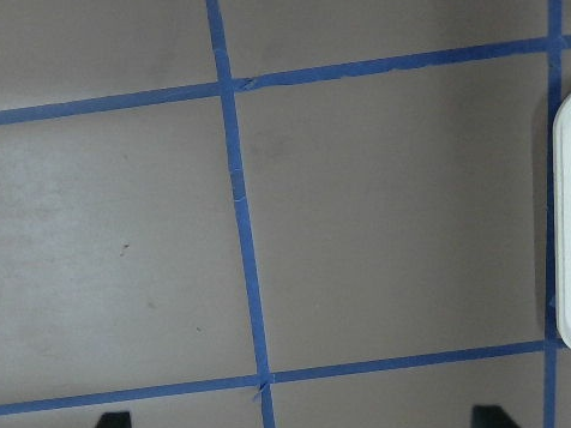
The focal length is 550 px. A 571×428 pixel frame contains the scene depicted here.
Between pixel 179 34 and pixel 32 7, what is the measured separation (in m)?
0.103

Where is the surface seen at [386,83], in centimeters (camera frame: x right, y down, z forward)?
(7.4, -9.5, 40.7)

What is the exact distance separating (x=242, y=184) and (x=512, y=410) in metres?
0.304

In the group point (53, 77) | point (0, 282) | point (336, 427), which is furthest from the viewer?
point (336, 427)

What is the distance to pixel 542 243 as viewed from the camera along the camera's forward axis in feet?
1.461

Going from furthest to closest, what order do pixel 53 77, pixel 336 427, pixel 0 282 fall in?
pixel 336 427
pixel 0 282
pixel 53 77

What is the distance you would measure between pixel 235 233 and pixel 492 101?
8.46 inches

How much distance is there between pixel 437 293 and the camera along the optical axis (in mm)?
452

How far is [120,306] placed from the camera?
441 millimetres

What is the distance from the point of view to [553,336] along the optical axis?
1.531 ft

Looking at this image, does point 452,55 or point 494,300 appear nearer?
point 452,55

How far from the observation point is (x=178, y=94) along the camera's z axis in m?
0.402

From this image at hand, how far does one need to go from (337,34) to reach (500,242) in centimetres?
20.6

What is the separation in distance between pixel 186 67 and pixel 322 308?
215 mm

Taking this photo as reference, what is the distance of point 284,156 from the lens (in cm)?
41.7

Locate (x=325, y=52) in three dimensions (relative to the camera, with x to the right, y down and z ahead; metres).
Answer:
(0.029, -0.116, 0.400)

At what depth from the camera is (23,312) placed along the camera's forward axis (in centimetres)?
43.7

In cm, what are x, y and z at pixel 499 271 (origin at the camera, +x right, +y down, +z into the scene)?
(17.1, 4.6, 45.0)

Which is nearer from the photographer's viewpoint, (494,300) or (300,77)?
(300,77)

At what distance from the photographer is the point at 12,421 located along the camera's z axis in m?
0.462

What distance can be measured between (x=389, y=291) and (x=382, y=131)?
0.129m

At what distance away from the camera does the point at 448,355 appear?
46.7 centimetres
